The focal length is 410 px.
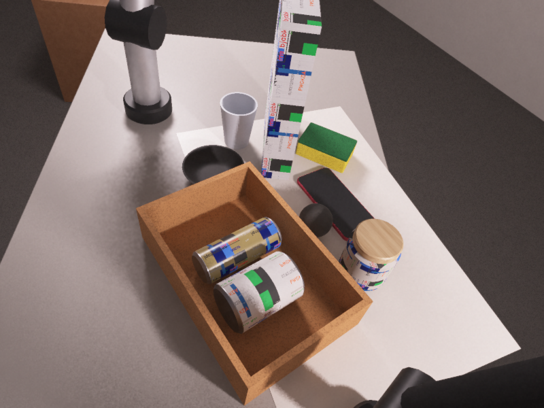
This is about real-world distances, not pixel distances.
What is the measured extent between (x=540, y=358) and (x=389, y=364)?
33.5cm

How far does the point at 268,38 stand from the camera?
9.038ft

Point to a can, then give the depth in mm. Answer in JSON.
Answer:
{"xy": [258, 291], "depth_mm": 543}

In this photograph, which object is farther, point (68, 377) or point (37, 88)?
point (37, 88)

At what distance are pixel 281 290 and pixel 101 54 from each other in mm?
742

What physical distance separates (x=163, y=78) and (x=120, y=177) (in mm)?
309

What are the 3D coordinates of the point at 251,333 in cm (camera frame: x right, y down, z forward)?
(-2.8, 18.2, 58.0)

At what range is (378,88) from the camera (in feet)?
8.311

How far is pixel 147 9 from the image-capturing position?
67.9 centimetres

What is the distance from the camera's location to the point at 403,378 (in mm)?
416

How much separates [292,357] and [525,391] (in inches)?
10.84

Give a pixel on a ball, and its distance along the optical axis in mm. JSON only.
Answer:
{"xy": [317, 219], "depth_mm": 660}

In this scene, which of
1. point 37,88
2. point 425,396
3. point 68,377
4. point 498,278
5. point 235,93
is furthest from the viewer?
point 37,88

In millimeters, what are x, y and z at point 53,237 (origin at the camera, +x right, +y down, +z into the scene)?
(-341, 52, 644)

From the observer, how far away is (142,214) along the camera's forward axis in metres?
0.599

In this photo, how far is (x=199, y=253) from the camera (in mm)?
592

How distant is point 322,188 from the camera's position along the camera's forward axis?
30.10 inches

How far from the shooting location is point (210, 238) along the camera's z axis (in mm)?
672

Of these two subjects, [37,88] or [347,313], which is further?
[37,88]

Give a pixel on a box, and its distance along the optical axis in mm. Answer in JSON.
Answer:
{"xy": [289, 83], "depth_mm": 615}

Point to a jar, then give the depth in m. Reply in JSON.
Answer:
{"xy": [372, 253], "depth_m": 0.578}
